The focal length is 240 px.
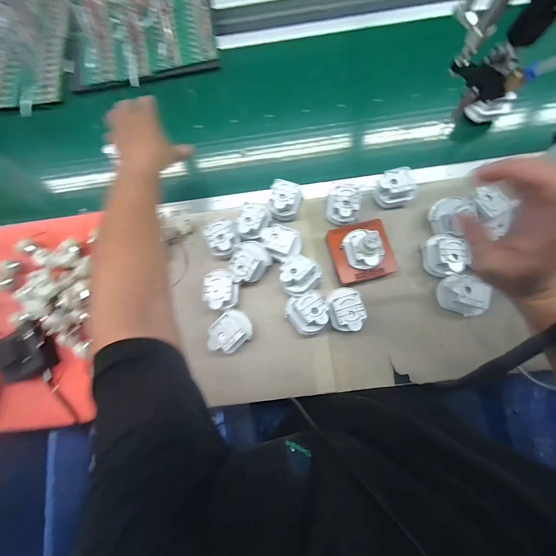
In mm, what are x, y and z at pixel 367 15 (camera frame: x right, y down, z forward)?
(192, -564, 509)

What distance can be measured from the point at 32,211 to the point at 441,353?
163.2 cm

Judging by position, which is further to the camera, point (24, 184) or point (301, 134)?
point (24, 184)

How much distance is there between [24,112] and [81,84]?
0.466 feet

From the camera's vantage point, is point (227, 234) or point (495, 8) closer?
point (495, 8)

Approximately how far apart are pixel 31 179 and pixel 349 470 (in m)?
1.566

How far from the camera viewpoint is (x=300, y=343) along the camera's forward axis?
1.334 feet

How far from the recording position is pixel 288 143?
501 mm

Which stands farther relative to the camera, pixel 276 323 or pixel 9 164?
pixel 9 164

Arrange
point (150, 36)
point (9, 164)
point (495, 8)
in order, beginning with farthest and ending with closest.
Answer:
point (9, 164) > point (150, 36) > point (495, 8)

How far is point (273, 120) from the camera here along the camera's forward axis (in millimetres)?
509

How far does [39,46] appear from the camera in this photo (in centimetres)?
55.9

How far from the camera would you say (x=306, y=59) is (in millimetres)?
579

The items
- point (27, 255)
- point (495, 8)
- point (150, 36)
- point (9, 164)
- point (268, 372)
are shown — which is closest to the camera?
point (495, 8)

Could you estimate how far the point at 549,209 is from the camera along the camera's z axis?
0.175m

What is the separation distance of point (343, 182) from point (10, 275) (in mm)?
650

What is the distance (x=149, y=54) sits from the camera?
0.546 m

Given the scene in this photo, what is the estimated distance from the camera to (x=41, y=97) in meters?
0.521

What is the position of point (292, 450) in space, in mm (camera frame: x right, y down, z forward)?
(14, 171, 235)

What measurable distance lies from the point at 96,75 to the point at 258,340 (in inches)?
27.87

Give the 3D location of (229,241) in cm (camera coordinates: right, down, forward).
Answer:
(-8.3, -6.3, 40.5)

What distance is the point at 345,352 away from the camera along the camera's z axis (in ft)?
1.341

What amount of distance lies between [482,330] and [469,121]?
0.425 m
